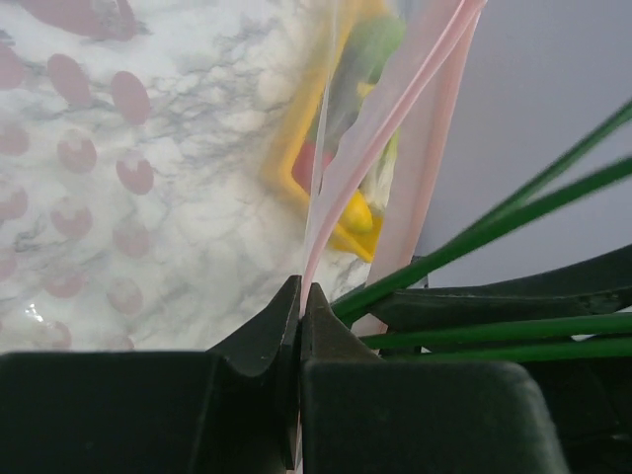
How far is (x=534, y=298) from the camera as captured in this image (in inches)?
6.00

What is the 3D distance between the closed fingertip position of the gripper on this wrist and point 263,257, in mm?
373

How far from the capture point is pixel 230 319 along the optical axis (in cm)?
47.8

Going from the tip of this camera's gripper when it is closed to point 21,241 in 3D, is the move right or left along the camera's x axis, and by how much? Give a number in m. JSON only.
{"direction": "left", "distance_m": 0.233}

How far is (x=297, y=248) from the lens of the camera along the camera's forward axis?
569 mm

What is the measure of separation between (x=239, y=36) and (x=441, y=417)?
1.715ft

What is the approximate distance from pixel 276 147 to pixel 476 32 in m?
0.486

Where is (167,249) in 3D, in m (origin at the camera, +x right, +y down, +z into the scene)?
(-0.160, 0.008, 0.408)

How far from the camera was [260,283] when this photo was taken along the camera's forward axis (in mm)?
515

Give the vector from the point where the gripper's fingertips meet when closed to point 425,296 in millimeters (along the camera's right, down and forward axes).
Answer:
(48, 3, 1)

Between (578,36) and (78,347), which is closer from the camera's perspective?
(78,347)

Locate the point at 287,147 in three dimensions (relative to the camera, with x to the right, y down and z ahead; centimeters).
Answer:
(-3.8, -11.6, 47.7)

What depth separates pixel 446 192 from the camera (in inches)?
32.89

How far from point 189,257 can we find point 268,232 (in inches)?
4.88

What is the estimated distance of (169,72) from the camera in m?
0.400

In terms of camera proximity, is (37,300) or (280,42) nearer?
(37,300)

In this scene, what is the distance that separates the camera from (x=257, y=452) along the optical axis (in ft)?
0.204

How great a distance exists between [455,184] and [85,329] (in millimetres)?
718

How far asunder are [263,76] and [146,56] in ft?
0.524

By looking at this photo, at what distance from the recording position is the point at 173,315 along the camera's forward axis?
0.417 meters

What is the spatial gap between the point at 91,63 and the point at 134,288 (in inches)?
8.29

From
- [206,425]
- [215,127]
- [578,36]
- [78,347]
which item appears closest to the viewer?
[206,425]

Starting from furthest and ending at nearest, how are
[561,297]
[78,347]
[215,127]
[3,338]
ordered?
[215,127], [78,347], [3,338], [561,297]

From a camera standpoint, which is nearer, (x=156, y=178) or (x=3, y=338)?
(x=3, y=338)

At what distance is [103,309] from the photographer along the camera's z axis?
359 millimetres

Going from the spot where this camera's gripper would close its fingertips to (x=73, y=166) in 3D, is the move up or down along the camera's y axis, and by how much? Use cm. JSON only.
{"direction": "up", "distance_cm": 8.4}

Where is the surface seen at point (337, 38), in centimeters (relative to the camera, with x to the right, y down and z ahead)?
(2.8, -30.6, 57.7)
